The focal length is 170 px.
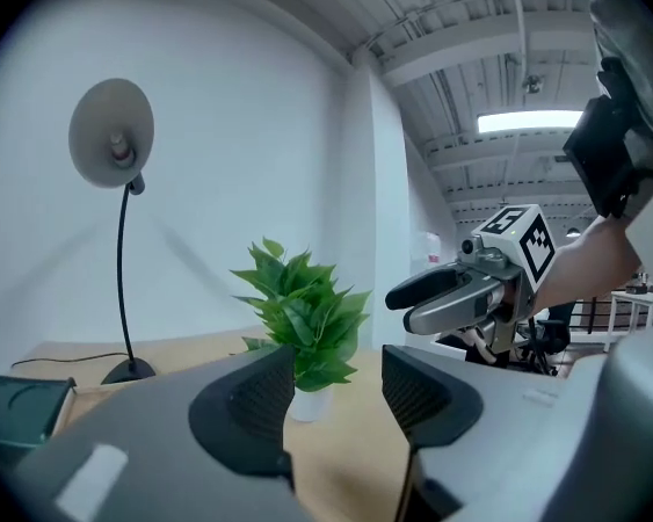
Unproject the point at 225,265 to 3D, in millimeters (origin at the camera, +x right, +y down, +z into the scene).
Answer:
(-352, 13, 569)

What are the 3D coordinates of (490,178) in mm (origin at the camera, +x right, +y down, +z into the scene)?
(3284, -1727, 2534)

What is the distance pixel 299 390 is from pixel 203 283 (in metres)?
0.487

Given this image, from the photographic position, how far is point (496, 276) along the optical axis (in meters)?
0.118

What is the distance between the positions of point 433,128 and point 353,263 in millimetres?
2377

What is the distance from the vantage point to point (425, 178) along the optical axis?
2.259 meters

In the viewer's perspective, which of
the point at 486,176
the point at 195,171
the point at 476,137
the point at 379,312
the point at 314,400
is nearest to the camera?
the point at 314,400

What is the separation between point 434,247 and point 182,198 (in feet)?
5.147

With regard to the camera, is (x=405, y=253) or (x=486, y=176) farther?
(x=486, y=176)

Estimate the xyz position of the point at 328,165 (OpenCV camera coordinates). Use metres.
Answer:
(0.009, -0.538, 0.916)

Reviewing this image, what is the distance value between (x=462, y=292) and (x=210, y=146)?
2.572ft

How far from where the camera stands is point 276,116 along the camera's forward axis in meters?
0.672

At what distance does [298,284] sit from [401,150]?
1352 millimetres

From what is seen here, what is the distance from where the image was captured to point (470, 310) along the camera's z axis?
0.113 metres

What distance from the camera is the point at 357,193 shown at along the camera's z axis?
910 mm

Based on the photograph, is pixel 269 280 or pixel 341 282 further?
pixel 341 282

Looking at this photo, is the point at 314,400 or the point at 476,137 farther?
the point at 476,137

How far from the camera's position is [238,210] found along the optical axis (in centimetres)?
59.7

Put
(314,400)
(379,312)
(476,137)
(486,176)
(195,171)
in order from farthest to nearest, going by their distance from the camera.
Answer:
(486,176), (476,137), (379,312), (195,171), (314,400)

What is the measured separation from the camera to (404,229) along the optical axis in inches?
41.92

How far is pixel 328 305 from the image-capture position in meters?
0.232

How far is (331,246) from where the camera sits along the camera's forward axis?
0.932 metres

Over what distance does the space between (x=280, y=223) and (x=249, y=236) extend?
0.471 ft
